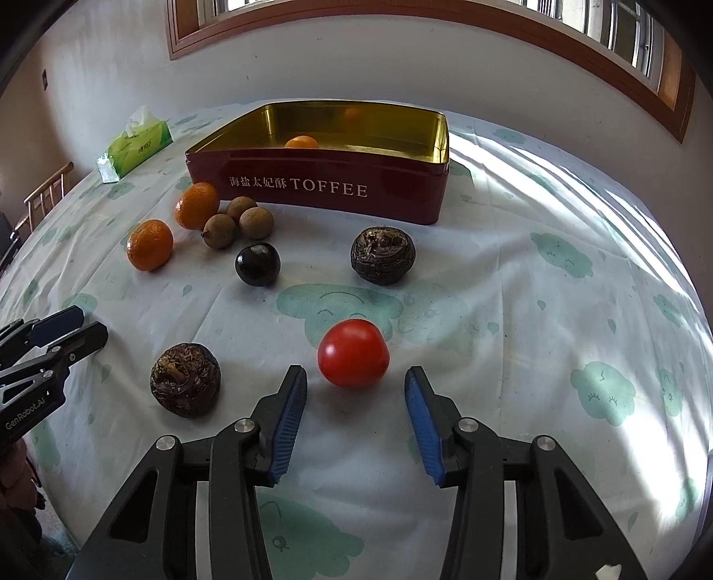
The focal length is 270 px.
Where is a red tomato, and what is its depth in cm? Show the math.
Position in the image: (352, 353)
Opposite edges: (320, 369), (384, 341)
Size in pixels = sqrt((384 - 320)^2 + (369 - 341)^2) = 70 px
Real size: about 3.0 cm
Depth = focal length * real size / size in pixels = 270 * 3.0 / 70 = 11.6 cm
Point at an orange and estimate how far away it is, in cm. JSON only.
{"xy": [149, 246], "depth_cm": 15.5}
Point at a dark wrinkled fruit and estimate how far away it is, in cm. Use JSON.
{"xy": [186, 373], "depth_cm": 10.5}
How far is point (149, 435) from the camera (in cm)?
10.1
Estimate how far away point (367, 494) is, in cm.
9.5
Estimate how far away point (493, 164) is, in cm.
28.1
